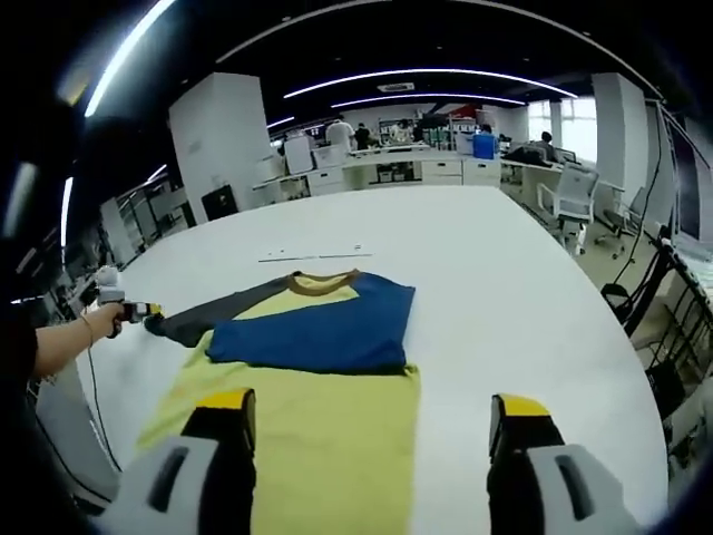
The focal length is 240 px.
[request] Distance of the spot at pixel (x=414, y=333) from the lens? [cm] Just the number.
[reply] 29.3
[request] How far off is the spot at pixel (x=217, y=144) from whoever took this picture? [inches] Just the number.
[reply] 80.6
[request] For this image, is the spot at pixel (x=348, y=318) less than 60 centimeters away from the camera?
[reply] yes
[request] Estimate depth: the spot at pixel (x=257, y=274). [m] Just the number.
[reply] 0.492
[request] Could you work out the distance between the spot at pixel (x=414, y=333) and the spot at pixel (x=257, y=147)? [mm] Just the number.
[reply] 3412
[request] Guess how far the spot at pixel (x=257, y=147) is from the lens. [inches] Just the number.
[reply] 101.8
